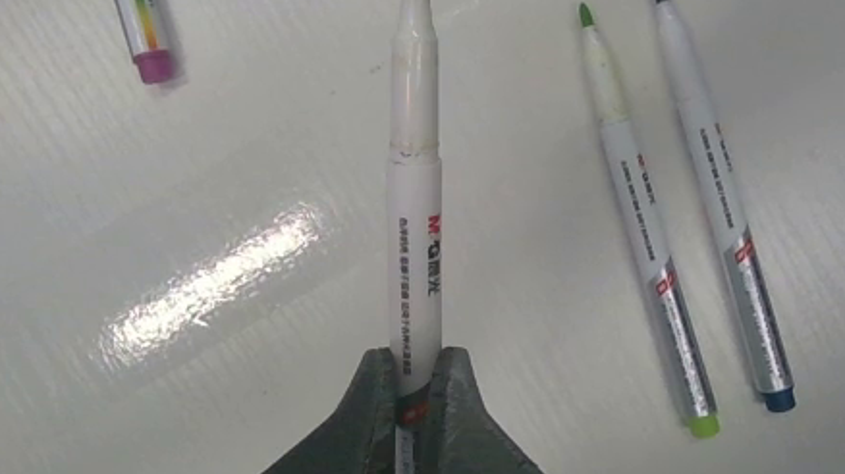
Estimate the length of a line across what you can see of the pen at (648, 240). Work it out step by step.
Actual span ≈ 13.4 cm
Endpoints: (581, 9), (705, 436)
Span in the image = √((705 - 581)² + (436 - 9)²) = 445 px
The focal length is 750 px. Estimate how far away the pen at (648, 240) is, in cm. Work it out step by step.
Depth = focal length · actual span / span in the image = 750 · 13.4 / 445 = 22.6 cm
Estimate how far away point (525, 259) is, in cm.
22.9
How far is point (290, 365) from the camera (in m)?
0.23
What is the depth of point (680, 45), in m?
0.22
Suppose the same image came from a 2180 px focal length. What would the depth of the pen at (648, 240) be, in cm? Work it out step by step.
Depth = focal length · actual span / span in the image = 2180 · 13.4 / 445 = 65.6 cm
